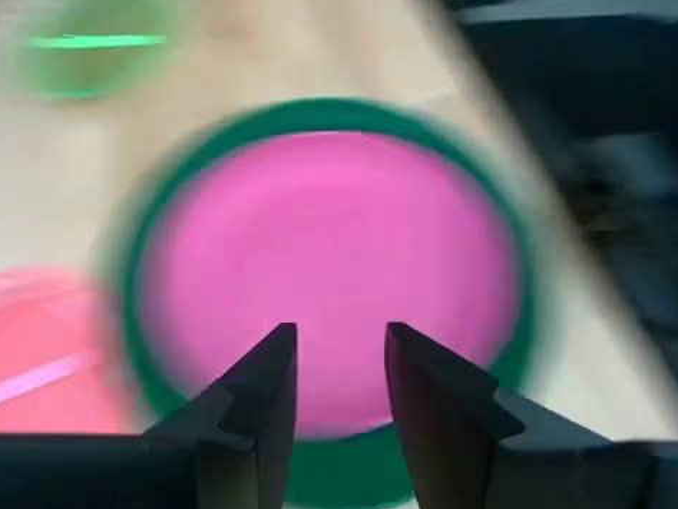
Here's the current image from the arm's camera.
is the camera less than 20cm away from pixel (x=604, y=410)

No

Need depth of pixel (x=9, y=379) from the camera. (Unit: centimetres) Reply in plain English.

Measured from the camera, pixel (x=9, y=379) is 27.3cm away.

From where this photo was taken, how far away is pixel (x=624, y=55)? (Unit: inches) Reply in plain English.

The camera is separated from pixel (x=624, y=55) by 15.8in.

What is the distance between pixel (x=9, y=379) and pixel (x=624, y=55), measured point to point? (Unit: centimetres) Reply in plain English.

Measured point to point, pixel (x=9, y=379) and pixel (x=624, y=55) are 52.0cm apart.

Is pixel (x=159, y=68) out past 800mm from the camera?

No

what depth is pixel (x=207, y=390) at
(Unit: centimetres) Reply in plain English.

Pixel (x=207, y=390) has a depth from the camera of 7.0cm.

